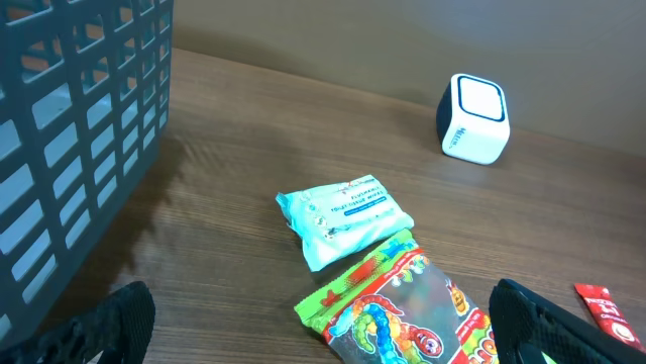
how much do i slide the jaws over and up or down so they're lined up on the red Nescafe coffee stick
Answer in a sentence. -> You'd go 27.3 centimeters right and 17.9 centimeters down.
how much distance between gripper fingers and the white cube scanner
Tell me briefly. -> Roughly 43.9 centimeters.
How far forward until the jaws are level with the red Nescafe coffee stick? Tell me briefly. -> 15.2 centimeters forward.
